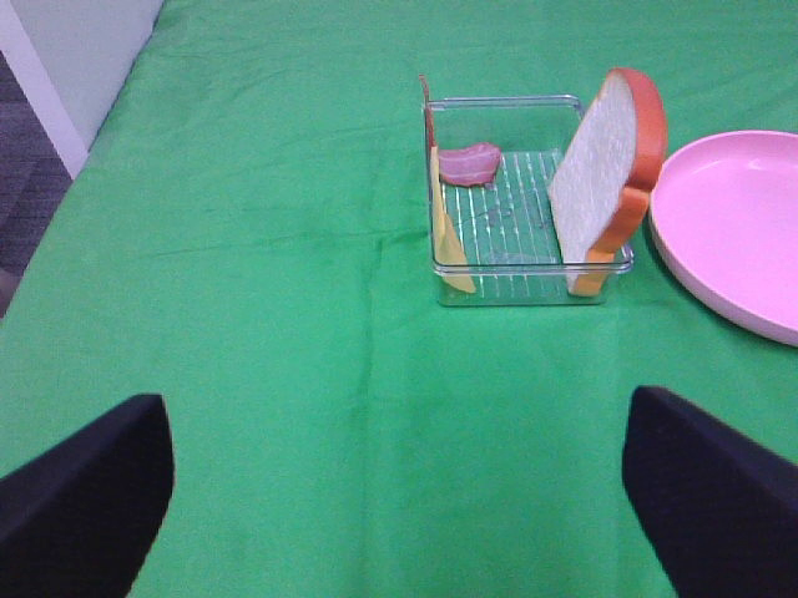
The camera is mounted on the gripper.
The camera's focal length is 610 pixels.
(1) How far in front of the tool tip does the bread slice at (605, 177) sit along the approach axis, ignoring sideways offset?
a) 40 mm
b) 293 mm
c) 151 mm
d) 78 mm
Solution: b
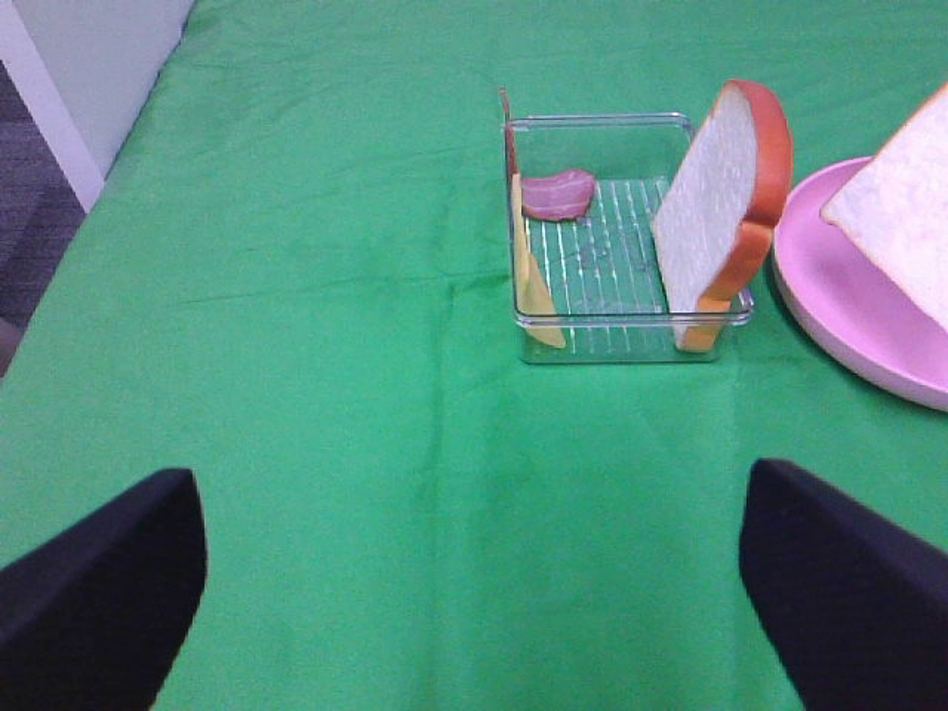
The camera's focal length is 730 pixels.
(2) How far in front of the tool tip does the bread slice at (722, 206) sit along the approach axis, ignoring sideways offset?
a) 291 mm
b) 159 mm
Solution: a
